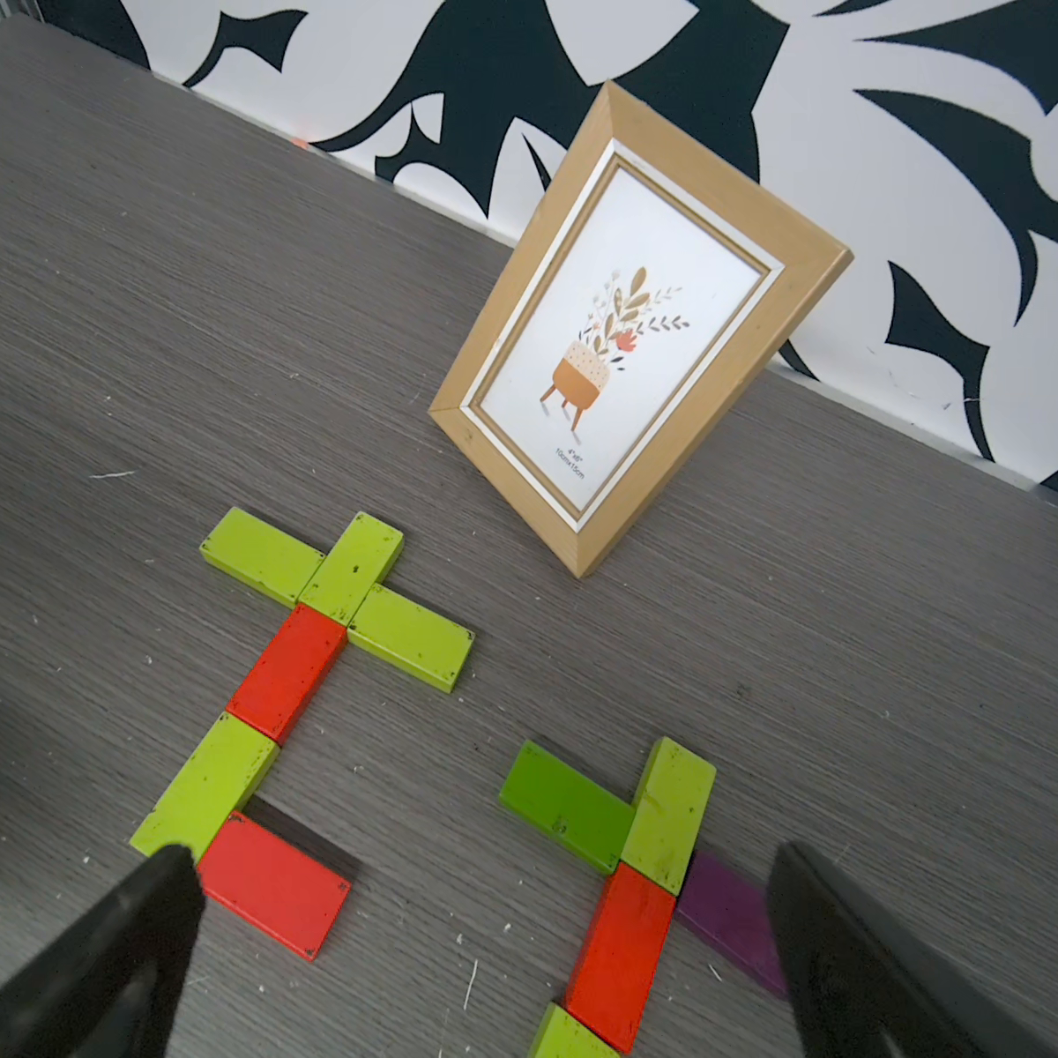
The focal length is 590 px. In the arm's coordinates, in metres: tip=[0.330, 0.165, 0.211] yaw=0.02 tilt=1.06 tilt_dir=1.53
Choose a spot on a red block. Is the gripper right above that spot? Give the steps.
Red block: pixel (634, 912)
Where the gripper would land: (448, 930)
Error right in the picture ≈ 0.079 m
Error up in the picture ≈ 0.006 m
Picture right, in the arm's axes = (cos(yaw), sin(yaw)) = (cos(0.02), sin(0.02)) = (1.000, 0.020)
Picture up, in the arm's axes = (-sin(yaw), cos(yaw)) = (-0.020, 1.000)
Move = error right × picture right + error up × picture up = 0.079 × (1.000, 0.020) + 0.006 × (-0.020, 1.000) = (0.079, 0.008) m
Goal = tip + move = (0.330, 0.165) + (0.079, 0.008) = (0.409, 0.173) m
Distance to move = √(0.079² + 0.008²) = 0.079 m
Lined up (within 0.02 m)? 0.079 ≥ 0.02, so no
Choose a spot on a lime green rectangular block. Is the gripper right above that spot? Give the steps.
Lime green rectangular block: pixel (675, 787)
Where the gripper would land: (448, 930)
Error right in the picture ≈ 0.104 m
Error up in the picture ≈ 0.054 m
Picture right, in the arm's axes = (cos(yaw), sin(yaw)) = (cos(0.02), sin(0.02)) = (1.000, 0.020)
Picture up, in the arm's axes = (-sin(yaw), cos(yaw)) = (-0.020, 1.000)
Move = error right × picture right + error up × picture up = 0.104 × (1.000, 0.020) + 0.054 × (-0.020, 1.000) = (0.103, 0.056) m
Goal = tip + move = (0.330, 0.165) + (0.103, 0.056) = (0.433, 0.221) m
Distance to move = √(0.103² + 0.056²) = 0.117 m
Lined up (within 0.02 m)? 0.117 ≥ 0.02, so no
